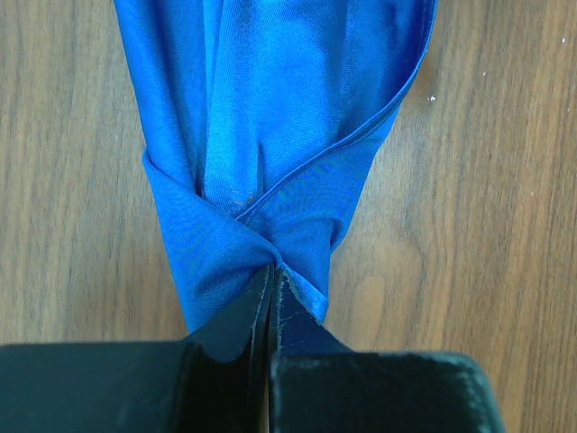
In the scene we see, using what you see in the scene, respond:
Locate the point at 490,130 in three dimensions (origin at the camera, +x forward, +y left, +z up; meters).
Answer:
(0.172, -0.097, 0.044)

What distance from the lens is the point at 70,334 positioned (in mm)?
146

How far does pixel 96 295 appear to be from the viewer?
0.483ft

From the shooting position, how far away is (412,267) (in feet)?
0.555

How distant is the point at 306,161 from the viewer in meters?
0.148

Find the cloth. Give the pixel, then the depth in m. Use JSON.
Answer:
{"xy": [271, 135], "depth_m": 0.147}

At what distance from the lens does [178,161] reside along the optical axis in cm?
14.1

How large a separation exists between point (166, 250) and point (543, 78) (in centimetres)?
19.9

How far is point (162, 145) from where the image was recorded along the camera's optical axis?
139 mm

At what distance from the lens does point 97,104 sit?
0.144 metres

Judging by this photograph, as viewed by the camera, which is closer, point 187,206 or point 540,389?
point 187,206

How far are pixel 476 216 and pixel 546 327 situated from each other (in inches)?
2.88

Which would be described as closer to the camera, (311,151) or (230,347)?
(230,347)

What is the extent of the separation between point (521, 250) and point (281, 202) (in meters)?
0.128

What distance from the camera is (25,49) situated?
13.8 centimetres

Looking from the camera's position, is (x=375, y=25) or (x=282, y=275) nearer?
(x=282, y=275)

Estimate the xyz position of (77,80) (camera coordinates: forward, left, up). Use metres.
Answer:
(0.142, 0.089, 0.057)

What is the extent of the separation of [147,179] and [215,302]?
59 mm
